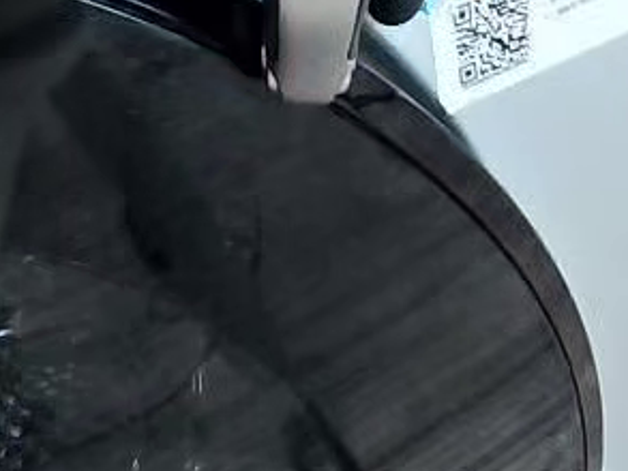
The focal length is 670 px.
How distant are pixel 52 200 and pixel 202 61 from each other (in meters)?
0.041

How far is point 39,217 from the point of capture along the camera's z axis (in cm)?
13.3

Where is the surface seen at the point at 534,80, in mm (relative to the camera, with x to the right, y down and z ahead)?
(58, -42, 187)

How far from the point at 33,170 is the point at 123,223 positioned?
0.022 meters

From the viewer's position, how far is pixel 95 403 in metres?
0.161

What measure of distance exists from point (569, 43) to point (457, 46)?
3.6 cm

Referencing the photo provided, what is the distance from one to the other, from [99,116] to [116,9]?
21 millimetres

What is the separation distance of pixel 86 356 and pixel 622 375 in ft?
0.664

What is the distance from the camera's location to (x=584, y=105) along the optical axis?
0.200m

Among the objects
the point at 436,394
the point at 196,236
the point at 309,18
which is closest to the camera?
the point at 309,18

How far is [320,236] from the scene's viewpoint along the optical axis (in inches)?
6.44

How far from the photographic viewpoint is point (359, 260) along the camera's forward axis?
6.81 inches

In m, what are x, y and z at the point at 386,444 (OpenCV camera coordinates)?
(0.021, 0.063, 0.214)

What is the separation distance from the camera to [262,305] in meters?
0.166

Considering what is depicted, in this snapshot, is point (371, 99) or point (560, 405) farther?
point (560, 405)

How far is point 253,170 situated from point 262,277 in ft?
0.096

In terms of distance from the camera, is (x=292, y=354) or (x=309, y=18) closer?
(x=309, y=18)

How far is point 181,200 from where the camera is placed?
5.58 inches

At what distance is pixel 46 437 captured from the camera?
163 millimetres

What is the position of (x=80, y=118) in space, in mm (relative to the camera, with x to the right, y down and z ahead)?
(-46, -23, 126)

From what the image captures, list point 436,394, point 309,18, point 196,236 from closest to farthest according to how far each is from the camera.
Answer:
point 309,18
point 196,236
point 436,394

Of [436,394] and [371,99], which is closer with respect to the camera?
[371,99]

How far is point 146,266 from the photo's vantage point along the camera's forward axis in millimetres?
146
